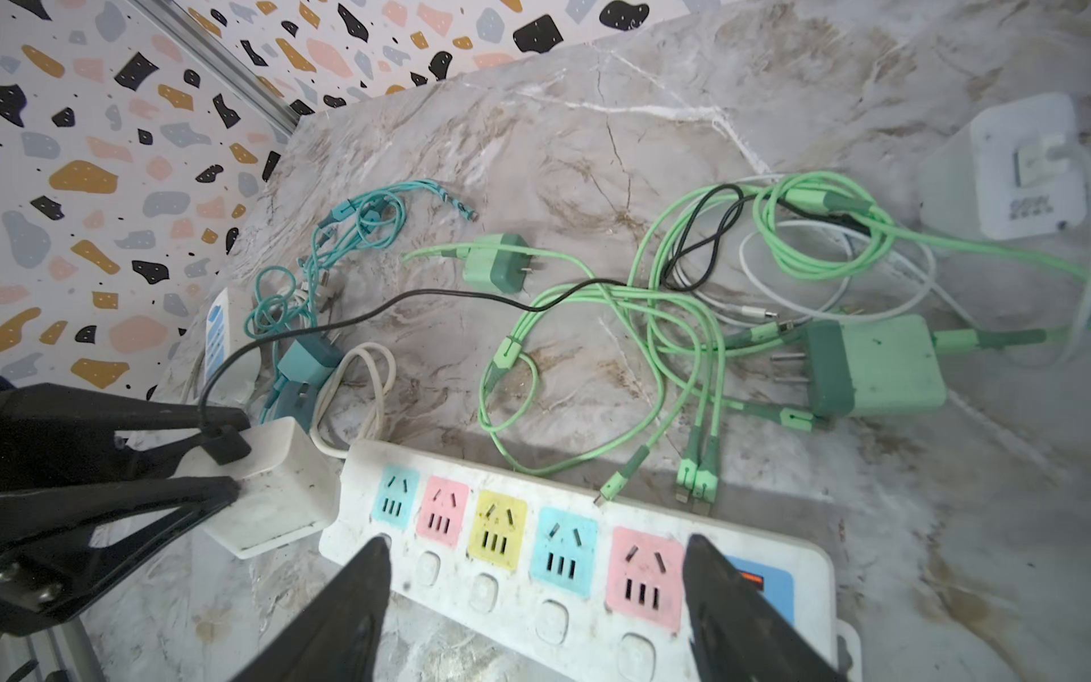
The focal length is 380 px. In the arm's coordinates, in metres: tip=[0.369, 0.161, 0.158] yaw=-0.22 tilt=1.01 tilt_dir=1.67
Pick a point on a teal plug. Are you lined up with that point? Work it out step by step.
Teal plug: at (307, 360)
Where the gripper would land, going straight down: (639, 554)
Gap right in the picture ≈ -0.299 m
Gap up in the picture ≈ 0.148 m
Picture right, in the arm's axes = (cos(yaw), sin(yaw)) = (cos(-0.22), sin(-0.22)) = (0.976, -0.218)
Picture up, in the arm's axes = (-sin(yaw), cos(yaw)) = (0.218, 0.976)
Move = gap right × picture right + gap up × picture up = -0.299 × (0.976, -0.218) + 0.148 × (0.218, 0.976) = (-0.260, 0.210) m
Target = tip + move = (0.369, 0.161) + (-0.260, 0.210) = (0.109, 0.371) m
Length of the move = √((-0.260)² + 0.210²) = 0.334 m
Lined up (within 0.02 m)? 0.334 ≥ 0.02, so no
